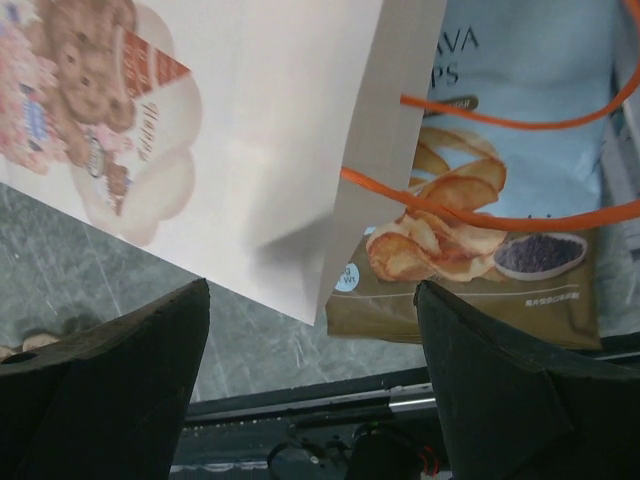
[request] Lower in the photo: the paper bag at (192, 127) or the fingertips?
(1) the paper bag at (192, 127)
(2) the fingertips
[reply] 2
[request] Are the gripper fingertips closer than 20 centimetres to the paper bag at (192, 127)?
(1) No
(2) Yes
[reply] 2
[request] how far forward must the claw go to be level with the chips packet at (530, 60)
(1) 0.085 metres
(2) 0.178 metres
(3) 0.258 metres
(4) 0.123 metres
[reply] 4
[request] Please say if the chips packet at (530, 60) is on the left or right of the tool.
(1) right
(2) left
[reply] 1
